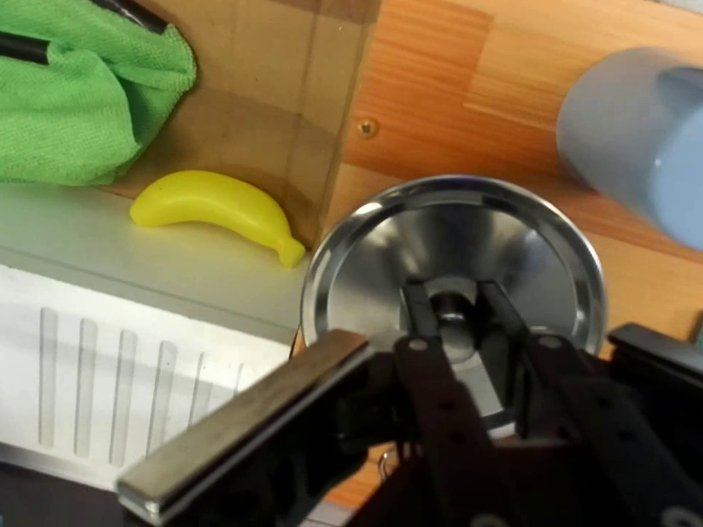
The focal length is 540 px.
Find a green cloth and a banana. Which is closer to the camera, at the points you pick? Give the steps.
Green cloth: at (31, 110), depth ~ 25.6 cm
Banana: at (215, 208), depth ~ 30.0 cm
Comparison: 25.6 < 30.0
Closer to the camera: green cloth
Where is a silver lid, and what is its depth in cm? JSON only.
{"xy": [464, 230], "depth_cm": 16.9}
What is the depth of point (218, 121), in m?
0.299
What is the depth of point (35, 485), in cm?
27.8
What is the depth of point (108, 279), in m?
0.247
